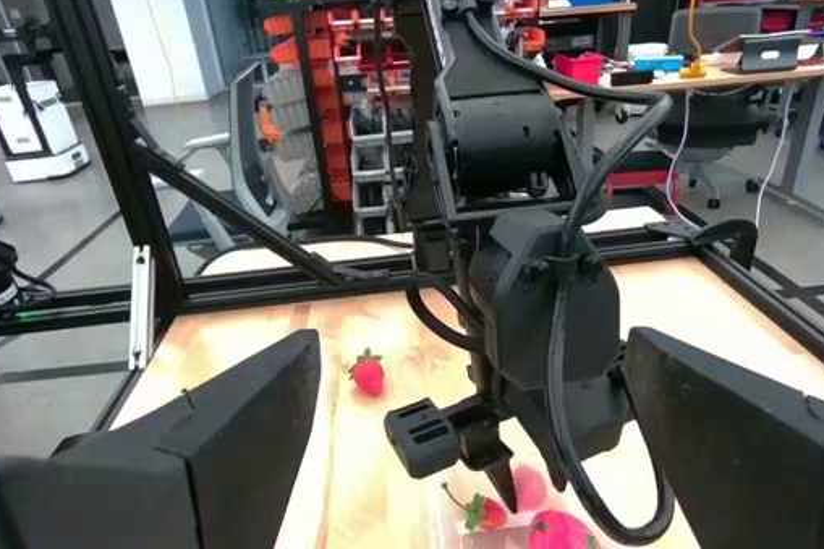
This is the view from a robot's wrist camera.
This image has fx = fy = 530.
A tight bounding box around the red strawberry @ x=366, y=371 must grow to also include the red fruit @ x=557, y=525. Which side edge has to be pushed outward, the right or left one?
right
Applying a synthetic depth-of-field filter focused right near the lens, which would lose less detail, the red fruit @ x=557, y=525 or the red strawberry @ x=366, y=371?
the red fruit
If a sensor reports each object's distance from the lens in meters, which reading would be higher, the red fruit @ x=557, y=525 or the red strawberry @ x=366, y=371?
the red strawberry
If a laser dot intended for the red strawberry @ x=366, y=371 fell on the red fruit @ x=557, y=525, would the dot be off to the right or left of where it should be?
right
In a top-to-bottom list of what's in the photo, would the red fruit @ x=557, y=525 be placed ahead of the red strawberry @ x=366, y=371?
no
